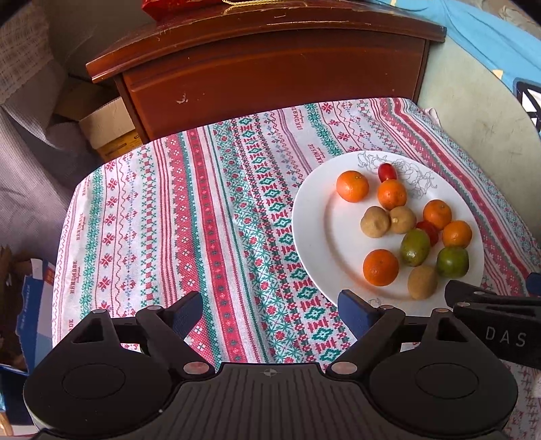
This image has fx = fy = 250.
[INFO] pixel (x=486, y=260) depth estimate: 19.8 cm
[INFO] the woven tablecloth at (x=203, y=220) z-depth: 24.8 cm
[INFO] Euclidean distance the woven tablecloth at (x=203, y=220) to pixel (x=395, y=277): 18.6 cm
